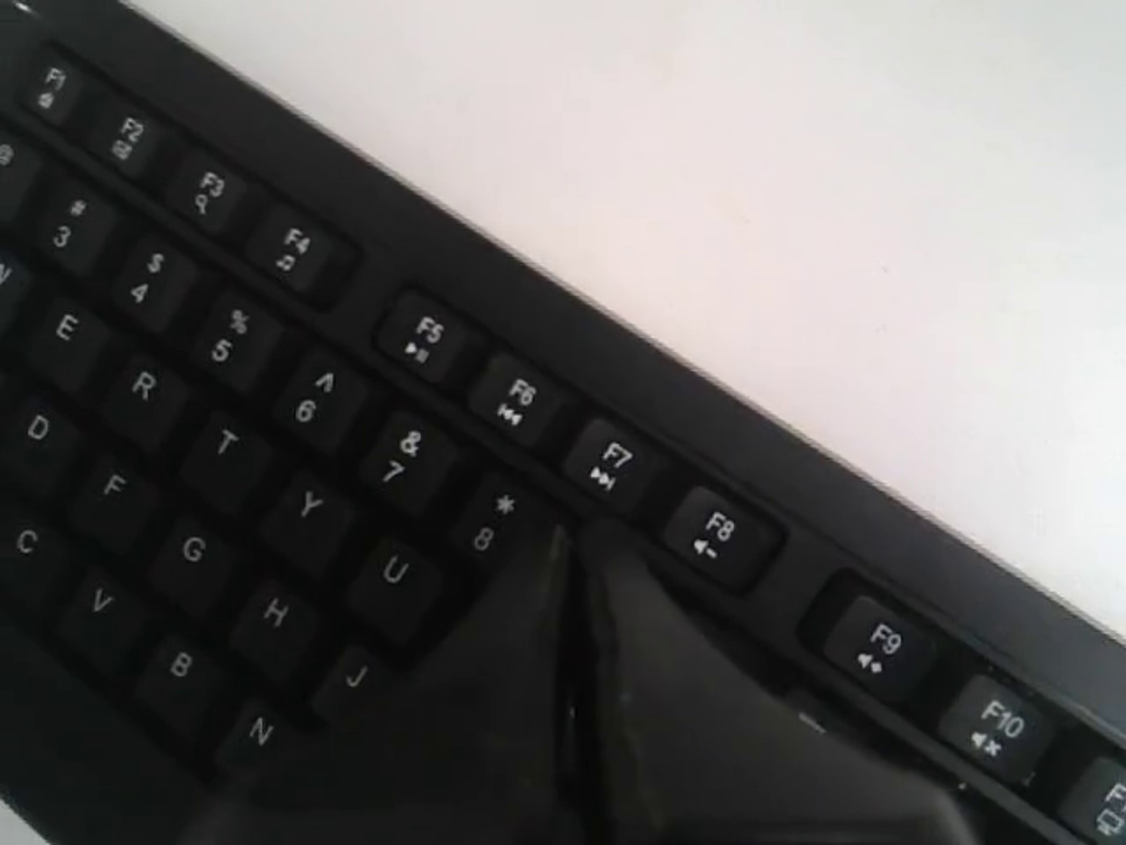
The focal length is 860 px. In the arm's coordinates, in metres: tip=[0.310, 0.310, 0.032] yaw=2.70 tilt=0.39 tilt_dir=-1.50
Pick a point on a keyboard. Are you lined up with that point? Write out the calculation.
Keyboard: at (294, 405)
Going straight down, the gripper lands at: (596, 591)
Gap right in the picture ≈ -0.054 m
Gap up in the picture ≈ 0.028 m
Picture right, in the arm's axes = (cos(yaw), sin(yaw)) = (cos(2.70), sin(2.70)) = (-0.904, 0.427)
Picture up, in the arm's axes = (-sin(yaw), cos(yaw)) = (-0.427, -0.904)
Move = gap right × picture right + gap up × picture up = -0.054 × (-0.904, 0.427) + 0.028 × (-0.427, -0.904) = (0.037, -0.048) m
New position = tip + move = (0.310, 0.310) + (0.037, -0.048) = (0.347, 0.262) m
Length of the move = √(0.037² + (-0.048)²) = 0.061 m
Lined up (within 0.02 m)? 0.061 ≥ 0.02, so no
